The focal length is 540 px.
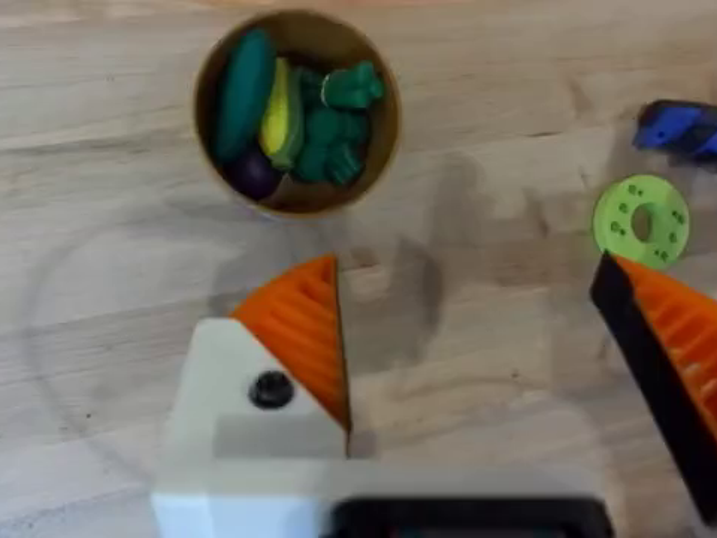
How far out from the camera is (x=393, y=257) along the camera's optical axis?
0.434 m

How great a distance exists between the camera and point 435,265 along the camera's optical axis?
44.2 centimetres

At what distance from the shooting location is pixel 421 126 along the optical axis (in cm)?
44.2

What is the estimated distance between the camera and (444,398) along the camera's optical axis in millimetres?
439

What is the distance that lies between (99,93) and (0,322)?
174mm

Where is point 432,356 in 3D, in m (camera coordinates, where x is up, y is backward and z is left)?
(-0.070, -0.438, -0.059)

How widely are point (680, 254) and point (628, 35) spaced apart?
20.0cm

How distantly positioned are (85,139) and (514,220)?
33.8cm

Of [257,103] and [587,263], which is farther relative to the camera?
[587,263]

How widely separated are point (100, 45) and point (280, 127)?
0.156m

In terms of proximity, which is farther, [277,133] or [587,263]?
[587,263]

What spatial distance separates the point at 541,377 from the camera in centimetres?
45.1

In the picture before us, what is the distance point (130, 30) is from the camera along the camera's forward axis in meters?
0.393

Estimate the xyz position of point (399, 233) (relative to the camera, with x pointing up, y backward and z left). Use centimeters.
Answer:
(2.8, -43.6, -3.3)

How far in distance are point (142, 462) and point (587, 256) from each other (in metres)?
0.395

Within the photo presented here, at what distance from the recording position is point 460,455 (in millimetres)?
442

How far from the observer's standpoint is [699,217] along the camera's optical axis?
51.1 cm

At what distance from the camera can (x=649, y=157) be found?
49.5 centimetres

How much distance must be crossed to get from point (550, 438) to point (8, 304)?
0.427m

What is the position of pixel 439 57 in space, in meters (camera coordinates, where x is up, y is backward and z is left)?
(0.171, -0.444, -0.065)
